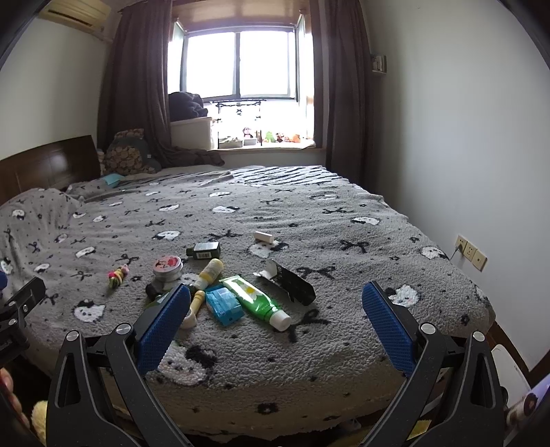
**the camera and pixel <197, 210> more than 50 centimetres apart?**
yes

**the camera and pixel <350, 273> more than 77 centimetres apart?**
no

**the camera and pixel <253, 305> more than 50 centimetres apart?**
no

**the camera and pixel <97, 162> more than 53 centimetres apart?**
yes

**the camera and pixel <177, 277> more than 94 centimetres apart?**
no

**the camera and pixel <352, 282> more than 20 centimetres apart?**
yes

